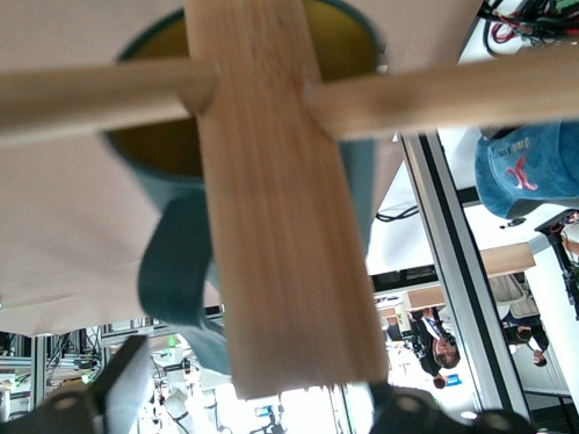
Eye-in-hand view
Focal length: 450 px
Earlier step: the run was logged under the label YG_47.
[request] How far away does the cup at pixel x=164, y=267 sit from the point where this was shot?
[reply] Approximately 11.8 centimeters
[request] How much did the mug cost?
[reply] Can't tell from the photo.
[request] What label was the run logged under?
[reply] The run was logged under the label YG_47.
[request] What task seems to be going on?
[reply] The gripper seems to be handling a mug at a wooden stand with pegs, perhaps hanging it up or taking it off.
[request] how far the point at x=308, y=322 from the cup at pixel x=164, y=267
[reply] Approximately 6.1 centimeters
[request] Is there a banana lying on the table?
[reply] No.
